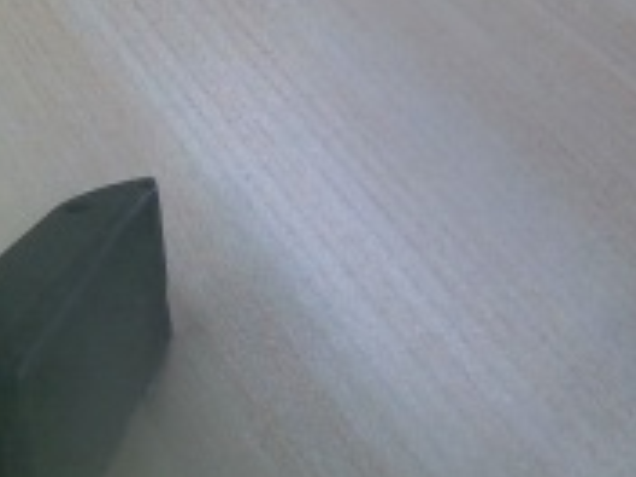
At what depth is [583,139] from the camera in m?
0.113

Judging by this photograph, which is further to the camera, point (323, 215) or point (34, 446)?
point (323, 215)

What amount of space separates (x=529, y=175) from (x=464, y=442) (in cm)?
3.9

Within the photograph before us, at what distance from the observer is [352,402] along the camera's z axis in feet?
0.331

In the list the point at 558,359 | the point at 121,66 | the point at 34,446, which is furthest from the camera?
the point at 121,66

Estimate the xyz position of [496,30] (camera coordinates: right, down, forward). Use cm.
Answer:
(2.9, -3.4, 12.3)

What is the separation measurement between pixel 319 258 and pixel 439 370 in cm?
2.2

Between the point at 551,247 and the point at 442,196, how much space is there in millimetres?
17

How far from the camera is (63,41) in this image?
0.130 meters

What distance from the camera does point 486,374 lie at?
0.101 meters

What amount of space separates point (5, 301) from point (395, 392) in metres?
0.050

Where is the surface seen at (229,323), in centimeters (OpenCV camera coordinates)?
(-1.1, 1.1, 10.7)

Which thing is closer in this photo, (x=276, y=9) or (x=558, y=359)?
(x=558, y=359)

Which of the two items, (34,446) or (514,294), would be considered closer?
(34,446)

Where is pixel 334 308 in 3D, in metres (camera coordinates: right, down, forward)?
(0.003, 0.009, 0.106)

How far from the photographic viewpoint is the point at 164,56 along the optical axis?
126 millimetres

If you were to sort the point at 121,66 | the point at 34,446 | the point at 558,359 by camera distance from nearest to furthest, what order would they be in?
the point at 34,446 → the point at 558,359 → the point at 121,66

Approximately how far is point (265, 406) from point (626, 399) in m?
0.046

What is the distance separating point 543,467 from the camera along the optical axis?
9.5 centimetres

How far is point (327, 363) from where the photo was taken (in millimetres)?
103

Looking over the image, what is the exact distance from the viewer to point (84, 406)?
75 mm

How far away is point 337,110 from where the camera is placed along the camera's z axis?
0.391 ft
